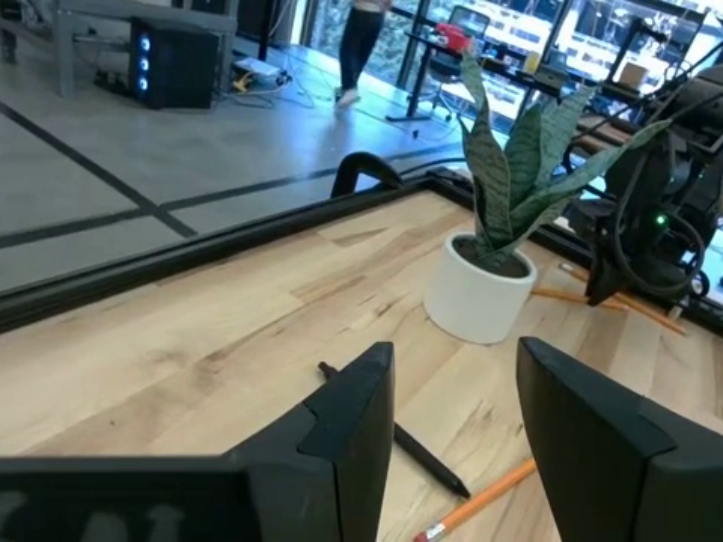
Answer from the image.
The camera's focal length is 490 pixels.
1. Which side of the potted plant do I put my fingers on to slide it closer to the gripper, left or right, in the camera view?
right
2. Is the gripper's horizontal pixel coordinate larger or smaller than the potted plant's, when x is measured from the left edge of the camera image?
smaller
